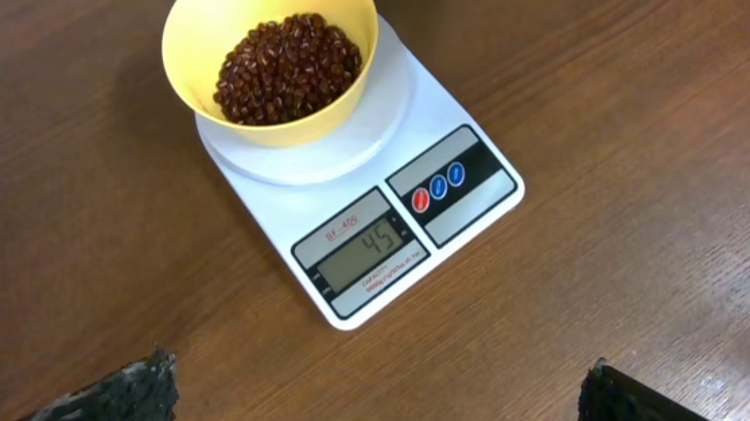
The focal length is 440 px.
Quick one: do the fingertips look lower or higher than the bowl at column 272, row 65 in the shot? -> lower
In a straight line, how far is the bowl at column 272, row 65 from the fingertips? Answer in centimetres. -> ~23.5 centimetres
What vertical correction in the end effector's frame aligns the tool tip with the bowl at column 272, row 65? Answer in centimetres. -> 4.5 centimetres up
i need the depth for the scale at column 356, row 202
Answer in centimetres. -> ~27.6 centimetres
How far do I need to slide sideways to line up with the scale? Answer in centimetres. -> 1.8 centimetres to the left
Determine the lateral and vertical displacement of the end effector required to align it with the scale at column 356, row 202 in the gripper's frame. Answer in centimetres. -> 1.8 centimetres to the left, 3.3 centimetres down
